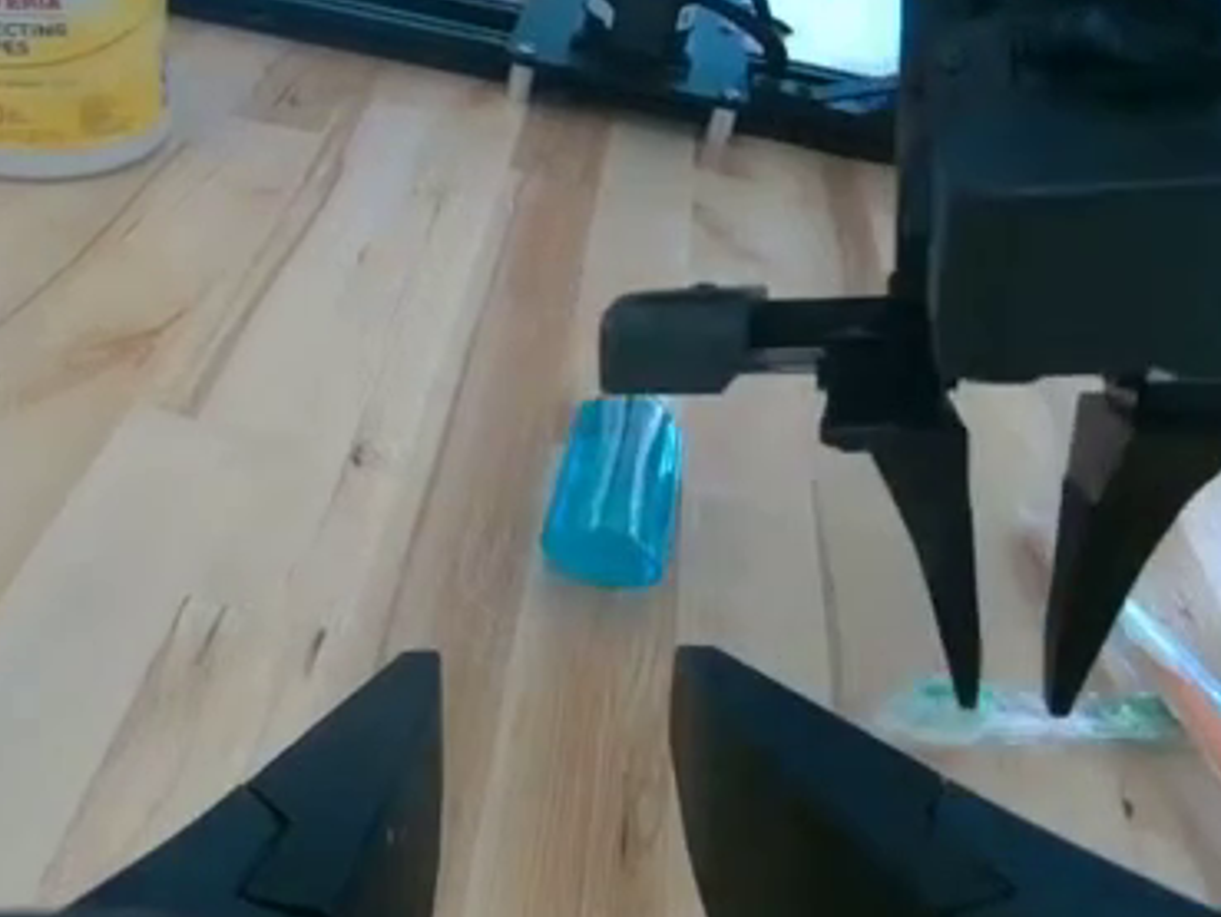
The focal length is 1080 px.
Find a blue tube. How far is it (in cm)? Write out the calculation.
Location: (613, 494)
Endpoints: (550, 493), (679, 493)
Apparent size = 679 - 550 = 129 px
Real size ~ 3.9 cm
Distance = focal length * real size / apparent size = 1080 * 3.9 / 129 = 32.7 cm
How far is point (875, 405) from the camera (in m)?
0.226
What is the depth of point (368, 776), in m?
0.075
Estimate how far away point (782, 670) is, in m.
0.293
